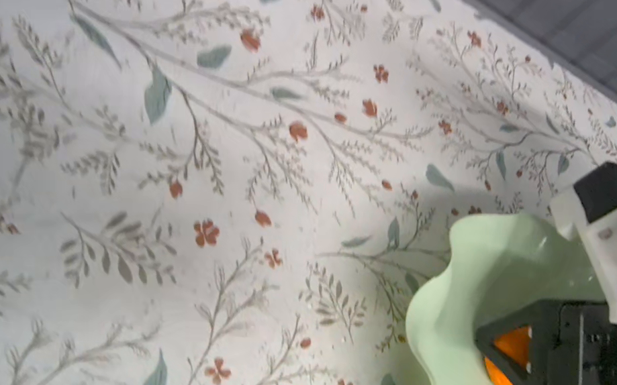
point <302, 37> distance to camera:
383 millimeters.
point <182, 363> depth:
250 millimeters.
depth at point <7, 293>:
231 millimeters.
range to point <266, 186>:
315 millimeters.
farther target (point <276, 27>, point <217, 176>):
Point <276, 27>.
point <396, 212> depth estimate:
354 millimeters.
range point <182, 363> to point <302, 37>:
254 millimeters.
